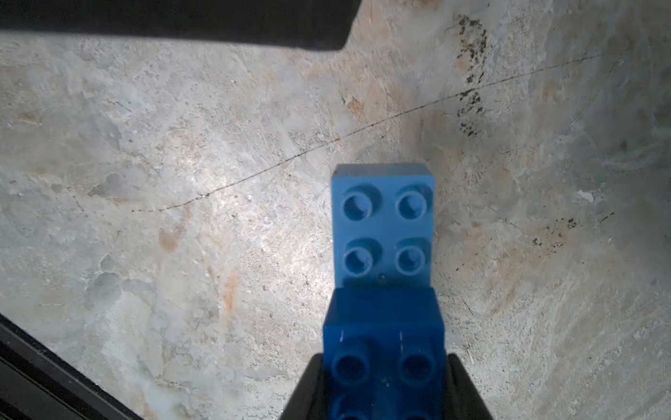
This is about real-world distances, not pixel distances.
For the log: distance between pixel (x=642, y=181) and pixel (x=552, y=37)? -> Roughly 0.097 meters.
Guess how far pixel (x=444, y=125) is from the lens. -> Roughly 0.165 meters.
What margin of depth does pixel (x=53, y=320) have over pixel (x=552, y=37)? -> Roughly 0.059 meters.
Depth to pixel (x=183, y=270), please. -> Roughly 0.196 meters.
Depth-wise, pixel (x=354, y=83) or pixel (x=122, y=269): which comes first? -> Pixel (x=354, y=83).
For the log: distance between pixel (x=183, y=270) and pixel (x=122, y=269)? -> Roughly 0.032 meters.
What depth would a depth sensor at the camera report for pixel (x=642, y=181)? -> Roughly 0.166 meters.
